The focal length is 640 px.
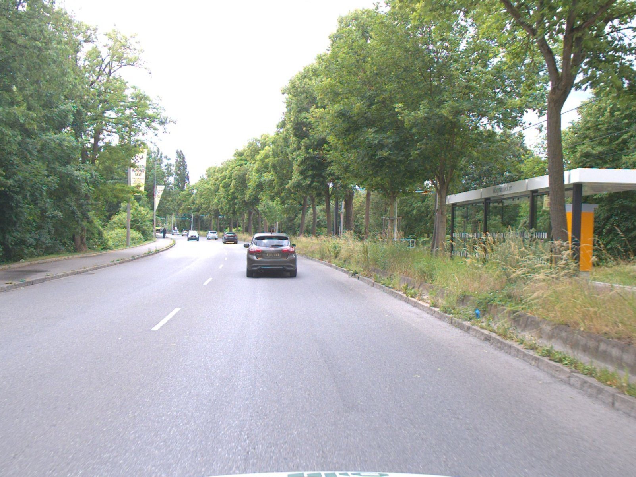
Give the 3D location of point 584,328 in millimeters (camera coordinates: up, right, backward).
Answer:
(-1017, 3175, -7715)

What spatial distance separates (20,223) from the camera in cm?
2460

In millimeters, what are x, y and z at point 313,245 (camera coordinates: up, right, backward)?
(-428, -268, -40243)

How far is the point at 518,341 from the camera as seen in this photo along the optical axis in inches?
342

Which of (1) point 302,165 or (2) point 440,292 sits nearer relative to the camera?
(2) point 440,292

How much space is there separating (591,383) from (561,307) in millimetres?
2005

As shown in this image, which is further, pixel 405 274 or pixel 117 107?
pixel 117 107

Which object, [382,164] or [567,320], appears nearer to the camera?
[567,320]

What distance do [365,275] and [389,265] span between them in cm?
190

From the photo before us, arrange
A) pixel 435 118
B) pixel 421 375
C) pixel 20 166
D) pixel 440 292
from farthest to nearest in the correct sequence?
pixel 20 166 → pixel 435 118 → pixel 440 292 → pixel 421 375

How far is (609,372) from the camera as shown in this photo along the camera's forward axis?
641 cm

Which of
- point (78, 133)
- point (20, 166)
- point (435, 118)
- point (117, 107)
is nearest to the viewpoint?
point (435, 118)

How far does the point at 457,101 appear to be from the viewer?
57.6ft

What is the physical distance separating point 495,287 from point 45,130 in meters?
19.1

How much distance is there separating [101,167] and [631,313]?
3441cm

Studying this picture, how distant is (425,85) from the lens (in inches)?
745

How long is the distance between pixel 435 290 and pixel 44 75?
12.7m

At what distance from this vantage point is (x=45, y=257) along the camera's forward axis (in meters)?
28.2

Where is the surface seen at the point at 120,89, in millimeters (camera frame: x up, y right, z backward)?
(8063, -11219, -36108)

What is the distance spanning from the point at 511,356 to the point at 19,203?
1907 centimetres

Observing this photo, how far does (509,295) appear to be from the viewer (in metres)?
10.7

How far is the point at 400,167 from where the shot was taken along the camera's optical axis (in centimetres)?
2150

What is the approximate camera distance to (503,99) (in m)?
17.5
